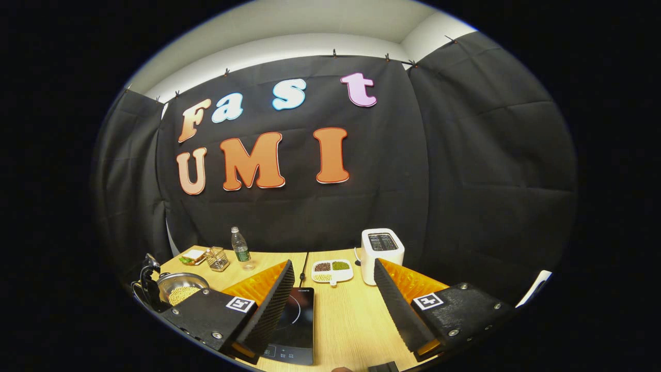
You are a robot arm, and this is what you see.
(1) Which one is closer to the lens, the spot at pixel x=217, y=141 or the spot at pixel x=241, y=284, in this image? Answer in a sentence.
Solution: Between the spot at pixel x=217, y=141 and the spot at pixel x=241, y=284, the one more in the foreground is the spot at pixel x=241, y=284.
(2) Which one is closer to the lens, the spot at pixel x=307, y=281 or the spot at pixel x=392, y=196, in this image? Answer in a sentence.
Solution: Between the spot at pixel x=307, y=281 and the spot at pixel x=392, y=196, the one more in the foreground is the spot at pixel x=307, y=281.
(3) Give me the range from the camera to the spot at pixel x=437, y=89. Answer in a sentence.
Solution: The spot at pixel x=437, y=89 is at a depth of 641 mm.
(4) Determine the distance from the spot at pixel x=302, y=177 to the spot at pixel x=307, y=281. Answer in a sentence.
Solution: The 3D distance between the spot at pixel x=302, y=177 and the spot at pixel x=307, y=281 comes to 517 mm.
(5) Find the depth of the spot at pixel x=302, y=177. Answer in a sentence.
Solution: The z-distance from the camera to the spot at pixel x=302, y=177 is 773 mm.
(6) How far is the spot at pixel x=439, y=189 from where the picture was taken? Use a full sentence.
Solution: The distance between the camera and the spot at pixel x=439, y=189 comes out to 748 mm.
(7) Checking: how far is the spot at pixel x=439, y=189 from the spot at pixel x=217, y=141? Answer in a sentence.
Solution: The estimated distance from the spot at pixel x=217, y=141 to the spot at pixel x=439, y=189 is 1237 mm.
